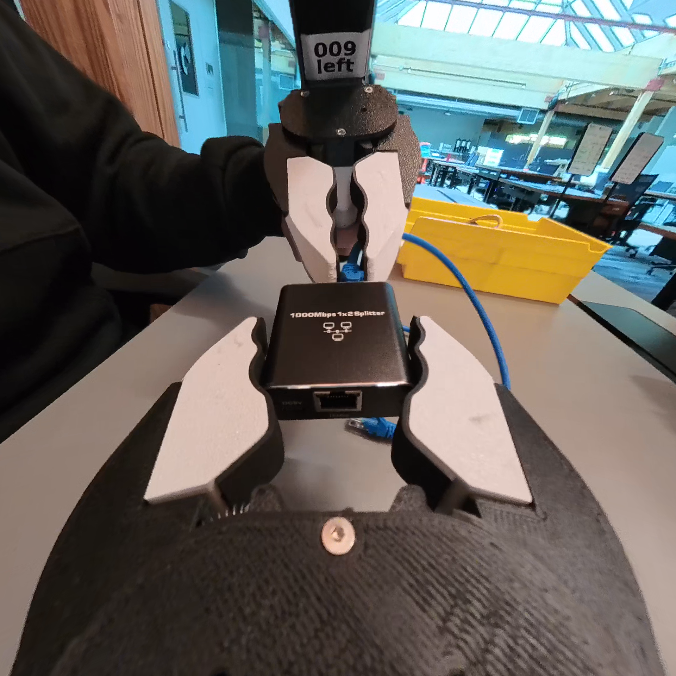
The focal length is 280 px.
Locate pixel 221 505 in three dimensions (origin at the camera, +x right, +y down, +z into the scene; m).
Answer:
(-0.026, 0.038, 0.064)

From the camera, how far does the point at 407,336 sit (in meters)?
0.330

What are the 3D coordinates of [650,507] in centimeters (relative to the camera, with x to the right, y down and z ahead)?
(21.4, 11.6, 19.4)

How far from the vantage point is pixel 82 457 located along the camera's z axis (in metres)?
0.175

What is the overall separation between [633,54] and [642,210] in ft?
9.766

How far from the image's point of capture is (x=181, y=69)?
3.483 metres

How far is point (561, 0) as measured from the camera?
4346 mm

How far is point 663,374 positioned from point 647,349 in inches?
2.42

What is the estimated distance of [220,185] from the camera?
0.851ft

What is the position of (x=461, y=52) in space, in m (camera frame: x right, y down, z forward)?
(2.154, -4.975, 4.951)

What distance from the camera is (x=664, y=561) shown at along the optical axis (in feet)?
0.548

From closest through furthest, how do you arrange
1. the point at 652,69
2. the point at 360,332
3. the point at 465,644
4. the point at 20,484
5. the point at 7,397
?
1. the point at 465,644
2. the point at 360,332
3. the point at 20,484
4. the point at 7,397
5. the point at 652,69

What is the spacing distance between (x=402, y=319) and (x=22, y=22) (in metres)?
0.450

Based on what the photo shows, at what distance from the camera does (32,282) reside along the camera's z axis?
0.746 ft

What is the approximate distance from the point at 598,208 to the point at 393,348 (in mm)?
3691

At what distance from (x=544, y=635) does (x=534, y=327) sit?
433 millimetres

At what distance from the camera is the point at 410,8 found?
4753 millimetres

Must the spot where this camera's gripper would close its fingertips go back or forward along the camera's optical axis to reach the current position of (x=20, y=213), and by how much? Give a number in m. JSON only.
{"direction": "forward", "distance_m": 0.078}

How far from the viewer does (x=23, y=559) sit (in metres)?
0.133

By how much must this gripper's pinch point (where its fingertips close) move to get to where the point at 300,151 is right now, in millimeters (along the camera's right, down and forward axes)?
(-22, -103, 25)

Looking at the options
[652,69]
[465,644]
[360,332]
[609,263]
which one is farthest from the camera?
[652,69]

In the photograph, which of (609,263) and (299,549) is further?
(609,263)

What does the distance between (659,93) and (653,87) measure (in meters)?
0.154

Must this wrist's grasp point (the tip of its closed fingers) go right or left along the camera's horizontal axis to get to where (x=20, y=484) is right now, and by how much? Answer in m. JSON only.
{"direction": "left", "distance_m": 0.178}

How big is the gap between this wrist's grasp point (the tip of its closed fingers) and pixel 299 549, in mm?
106

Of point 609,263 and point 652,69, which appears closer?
point 609,263

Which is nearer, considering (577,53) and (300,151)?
(300,151)
